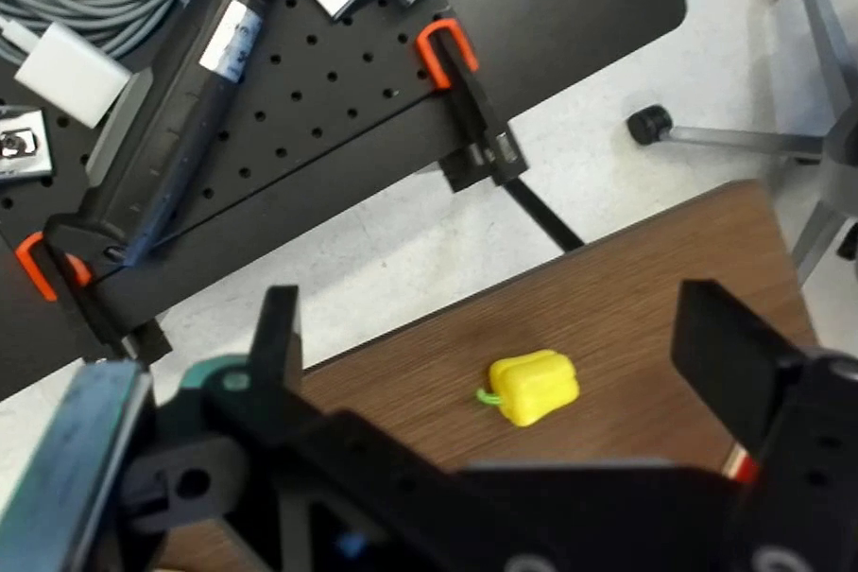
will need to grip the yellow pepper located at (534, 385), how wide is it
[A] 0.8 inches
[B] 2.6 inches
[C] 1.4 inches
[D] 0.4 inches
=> B
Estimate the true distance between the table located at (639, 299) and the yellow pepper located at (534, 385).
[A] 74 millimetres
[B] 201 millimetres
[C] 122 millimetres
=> C
